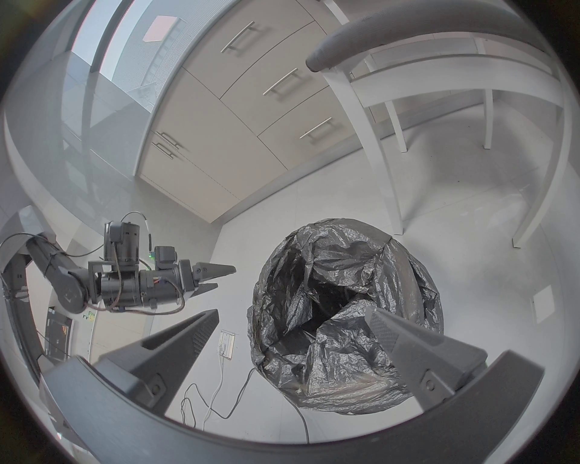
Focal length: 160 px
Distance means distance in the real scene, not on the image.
- distance from the spot at pixel (265, 339) to the spot at pixel (302, 304): 92 millimeters
- distance from the spot at pixel (231, 238) to the spot at pixel (160, 156): 676 millimeters
- distance from the spot at pixel (280, 364) to the spot at pixel (245, 336): 494 millimeters
- the spot at pixel (160, 156) distance from lens: 666 millimeters
- the spot at pixel (388, 327) distance from viewpoint: 64 millimeters
- farther from viewpoint the spot at pixel (245, 336) vs the spot at pixel (265, 339): the spot at pixel (245, 336)
